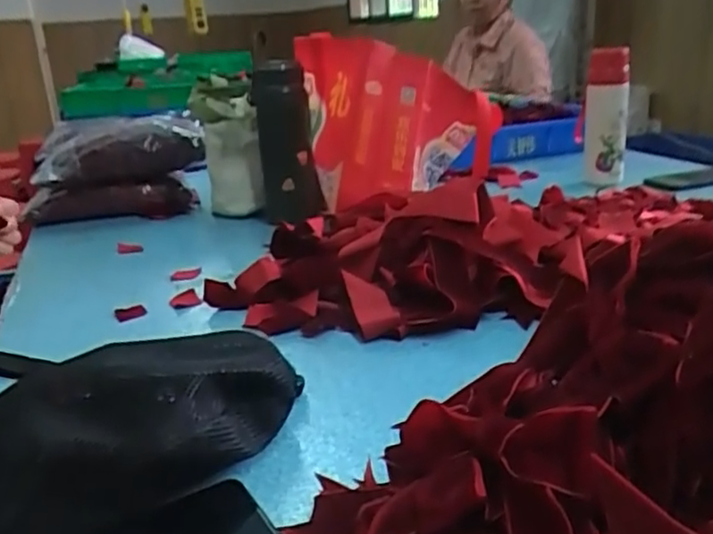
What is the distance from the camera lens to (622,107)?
1.126 metres

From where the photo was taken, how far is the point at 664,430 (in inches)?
12.79

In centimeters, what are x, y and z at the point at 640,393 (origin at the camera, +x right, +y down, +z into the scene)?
(14.1, 6.3, 33.2)

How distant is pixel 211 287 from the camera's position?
0.722 meters

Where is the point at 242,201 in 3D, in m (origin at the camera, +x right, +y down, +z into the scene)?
(-0.181, -0.104, 1.062)

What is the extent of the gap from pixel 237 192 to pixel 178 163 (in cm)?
11.1

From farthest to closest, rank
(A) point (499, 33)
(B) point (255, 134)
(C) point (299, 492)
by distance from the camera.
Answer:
1. (A) point (499, 33)
2. (B) point (255, 134)
3. (C) point (299, 492)

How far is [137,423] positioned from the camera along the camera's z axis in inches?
15.87

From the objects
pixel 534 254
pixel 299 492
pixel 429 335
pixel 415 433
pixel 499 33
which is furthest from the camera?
pixel 499 33

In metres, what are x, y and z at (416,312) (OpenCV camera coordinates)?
(0.059, 0.044, 0.651)

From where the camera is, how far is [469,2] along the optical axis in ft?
7.756

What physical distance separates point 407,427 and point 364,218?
445mm

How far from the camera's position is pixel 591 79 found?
1175 mm

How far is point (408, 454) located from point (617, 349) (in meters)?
0.130

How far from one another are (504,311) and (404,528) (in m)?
0.386

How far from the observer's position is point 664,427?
0.324 meters

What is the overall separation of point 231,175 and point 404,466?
75.1 centimetres

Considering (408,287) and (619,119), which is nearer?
(408,287)

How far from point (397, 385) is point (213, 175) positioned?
2.079 ft

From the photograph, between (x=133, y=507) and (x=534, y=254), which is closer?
(x=133, y=507)

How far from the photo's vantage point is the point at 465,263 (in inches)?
27.43

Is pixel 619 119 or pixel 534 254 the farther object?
pixel 619 119

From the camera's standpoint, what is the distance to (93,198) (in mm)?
1063
